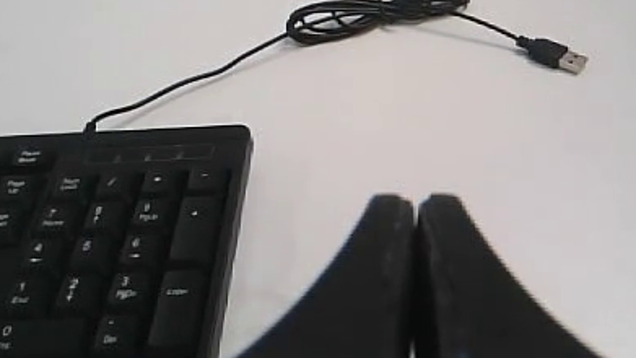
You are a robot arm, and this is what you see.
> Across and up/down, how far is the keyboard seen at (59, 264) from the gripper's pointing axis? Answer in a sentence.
You'd move 13.4 centimetres left and 10.8 centimetres down.
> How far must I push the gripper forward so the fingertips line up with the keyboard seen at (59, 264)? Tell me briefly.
Approx. 16.9 centimetres.
